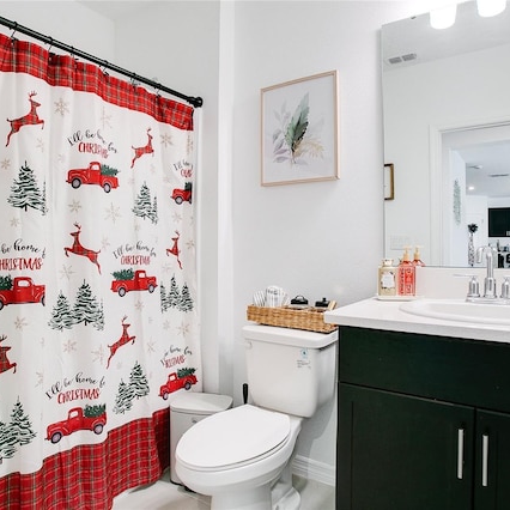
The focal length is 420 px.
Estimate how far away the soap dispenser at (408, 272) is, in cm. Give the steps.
Edges: (407, 247), (407, 297)
Real size ≈ 21.2 cm
Apparent size = 297 - 247 = 50 px
Distance = focal length × real size / apparent size = 420 × 21.2 / 50 = 178.1 cm
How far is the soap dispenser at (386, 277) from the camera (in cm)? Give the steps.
Edges: (387, 258), (387, 296)
Real size ≈ 16.3 cm
Apparent size = 296 - 258 = 38 px
Distance = focal length × real size / apparent size = 420 × 16.3 / 38 = 180.2 cm
